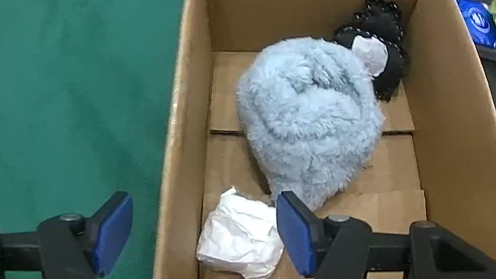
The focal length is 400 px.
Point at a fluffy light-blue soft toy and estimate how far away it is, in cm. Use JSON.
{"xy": [310, 113], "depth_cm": 18.4}
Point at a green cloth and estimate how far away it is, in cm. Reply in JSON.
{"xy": [8, 94], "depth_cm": 30.7}
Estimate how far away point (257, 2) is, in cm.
25.1
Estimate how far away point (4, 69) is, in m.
0.322
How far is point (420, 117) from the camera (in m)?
0.232
